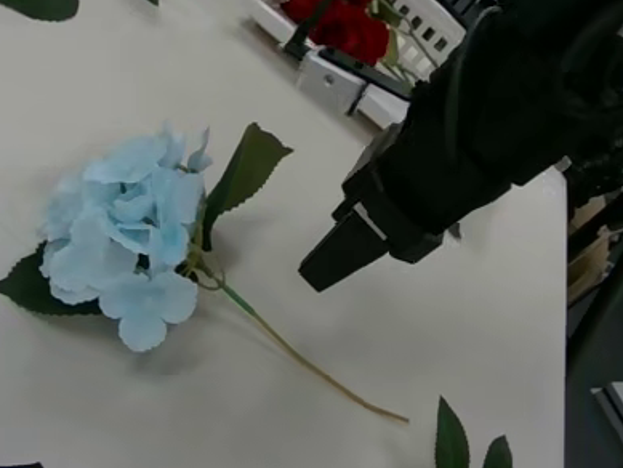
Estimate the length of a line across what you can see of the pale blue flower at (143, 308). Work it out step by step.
Physical span ≈ 4.3 cm
Endpoints: (119, 325), (187, 278)
Span in the image = √((187 − 119)² + (325 − 278)²) = 83 px
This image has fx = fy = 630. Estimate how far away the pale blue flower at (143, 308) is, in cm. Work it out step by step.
Depth = focal length × physical span ÷ span in the image = 630 × 4.3 ÷ 83 = 32.6 cm
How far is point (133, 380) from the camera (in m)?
0.356
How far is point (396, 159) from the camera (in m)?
0.352
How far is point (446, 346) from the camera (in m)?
0.558
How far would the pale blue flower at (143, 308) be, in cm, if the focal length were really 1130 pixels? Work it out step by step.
Depth = focal length × physical span ÷ span in the image = 1130 × 4.3 ÷ 83 = 58.5 cm
